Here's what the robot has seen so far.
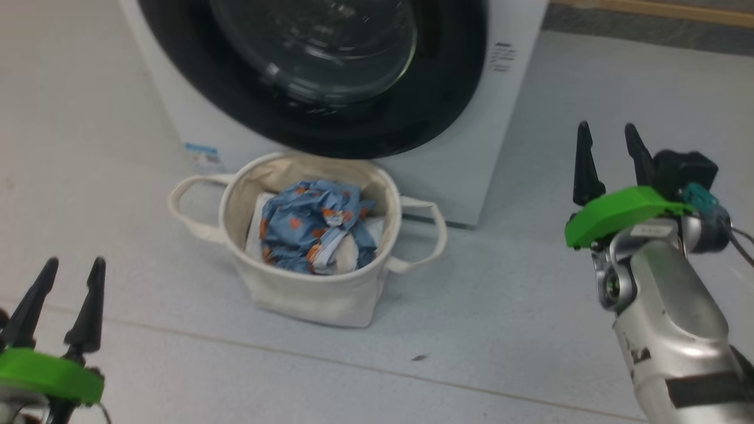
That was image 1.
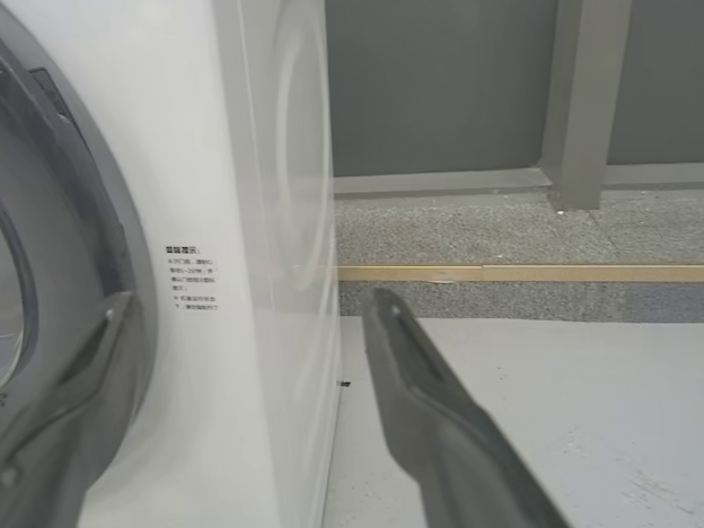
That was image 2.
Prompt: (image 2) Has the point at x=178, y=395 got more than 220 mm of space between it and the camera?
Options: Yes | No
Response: Yes

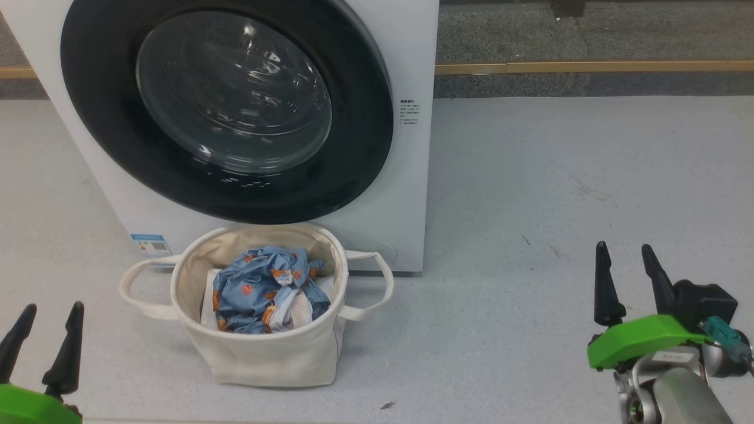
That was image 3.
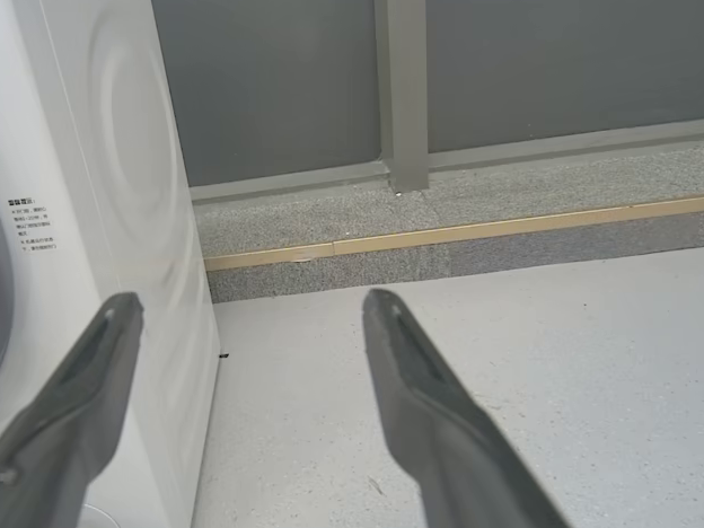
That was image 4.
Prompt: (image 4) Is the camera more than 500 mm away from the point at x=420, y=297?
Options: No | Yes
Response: Yes

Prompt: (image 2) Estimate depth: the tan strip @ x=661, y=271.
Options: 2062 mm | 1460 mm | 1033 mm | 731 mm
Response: 1033 mm

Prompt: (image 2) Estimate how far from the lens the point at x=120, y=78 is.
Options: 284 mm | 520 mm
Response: 284 mm

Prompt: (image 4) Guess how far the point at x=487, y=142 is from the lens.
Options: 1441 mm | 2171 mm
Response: 1441 mm

